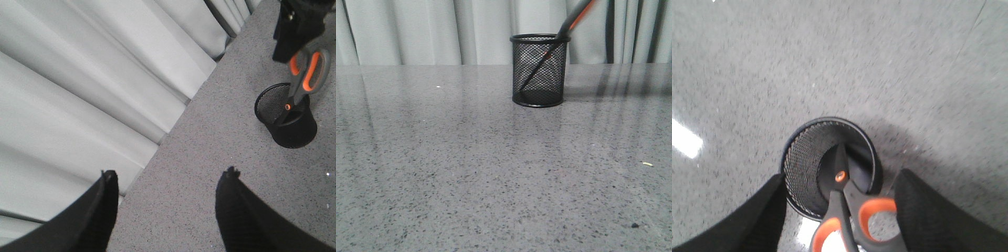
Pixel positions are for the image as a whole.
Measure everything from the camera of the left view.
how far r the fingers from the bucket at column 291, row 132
about 38.6 cm
